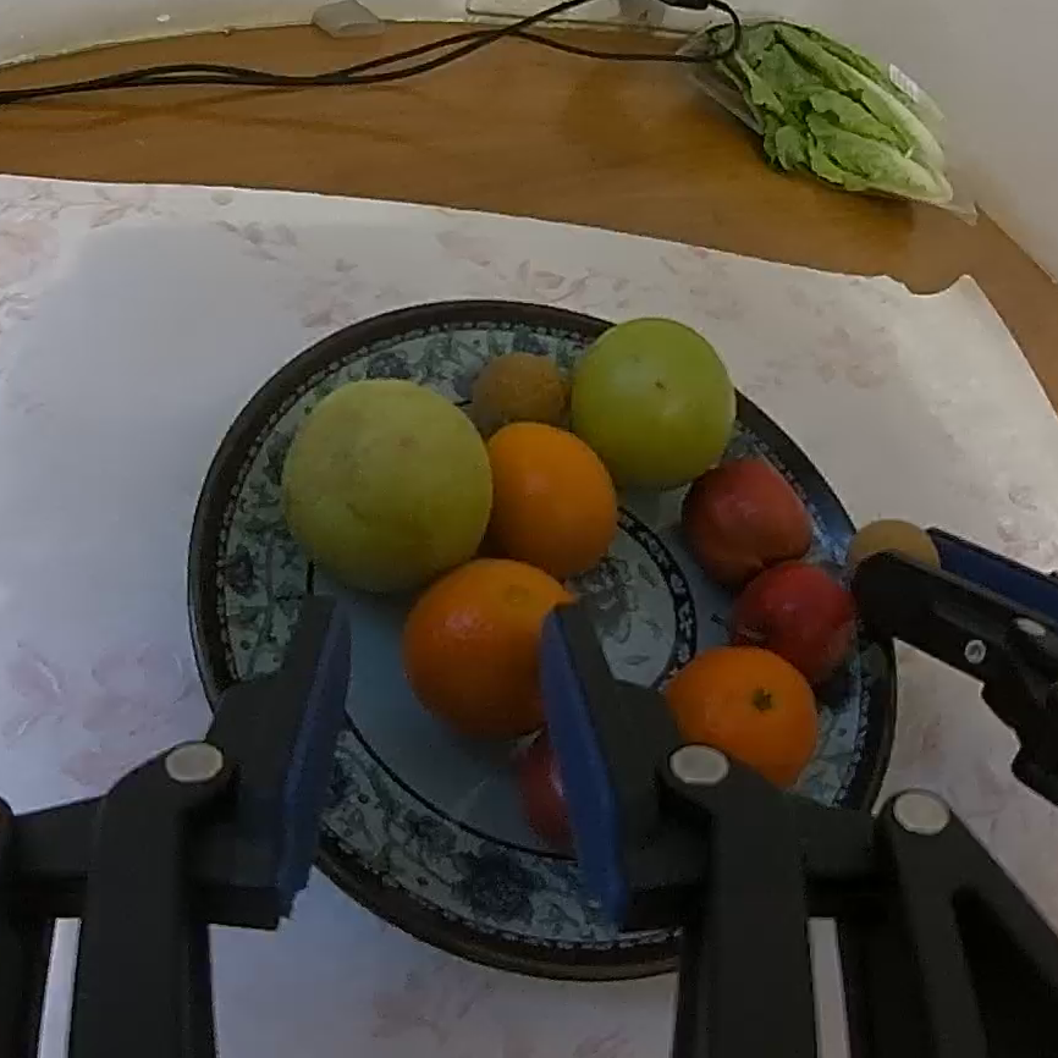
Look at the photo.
**How wide does the nearer-to-plate fruit at (385,479) measure?
A: 2 centimeters
B: 7 centimeters
C: 13 centimeters
D: 4 centimeters**
D

**Depth to the nearer-to-plate fruit at (385,479), please.
A: 7 centimeters
B: 13 centimeters
C: 26 centimeters
D: 3 centimeters**
B

**Depth reading at the blue patterned plate at (425,832)?
A: 5 centimeters
B: 13 centimeters
C: 8 centimeters
D: 3 centimeters**
B

